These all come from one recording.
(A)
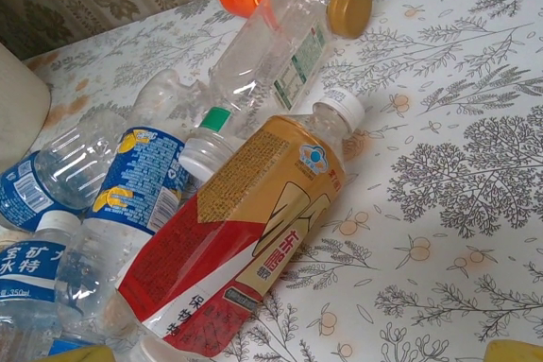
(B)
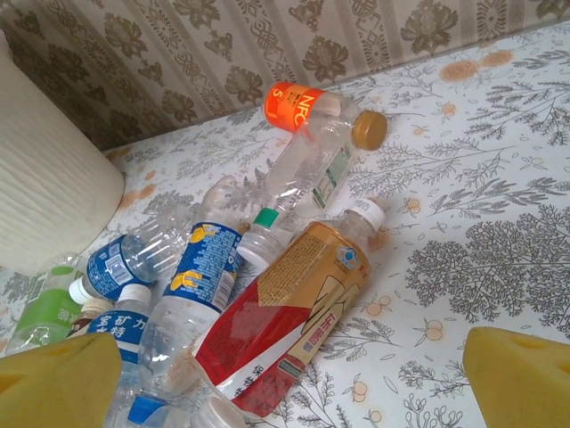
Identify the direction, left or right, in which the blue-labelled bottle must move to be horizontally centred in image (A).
right
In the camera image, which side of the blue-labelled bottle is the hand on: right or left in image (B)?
right
